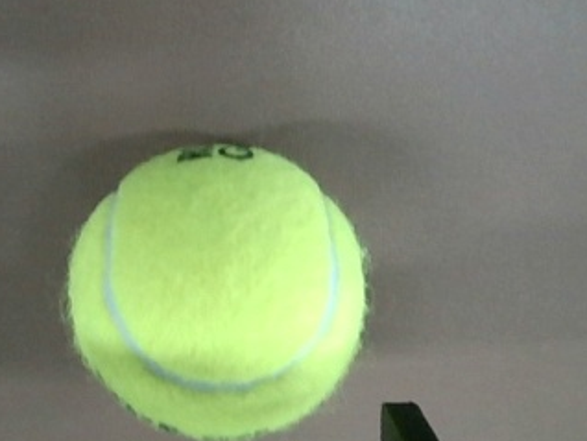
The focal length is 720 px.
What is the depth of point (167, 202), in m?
0.152
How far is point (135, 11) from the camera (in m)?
0.181
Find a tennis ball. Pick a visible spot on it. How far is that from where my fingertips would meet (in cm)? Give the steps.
Where the fingertips would meet: pixel (171, 417), depth ~ 16.4 cm
Tennis ball: pixel (216, 285), depth ~ 14.4 cm
Ahead = object depth - fingertip depth = 14.4 - 16.4 = -2.0 cm
Right of the fingertips ~ 1.1 cm
Down from the fingertips ~ -3.4 cm
Straight-line distance = sqrt(ahead**2 + right**2 + down**2) = sqrt((-2.0)**2 + 1.1**2 + (-3.4)**2) = 4.1 cm
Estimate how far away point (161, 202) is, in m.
0.153
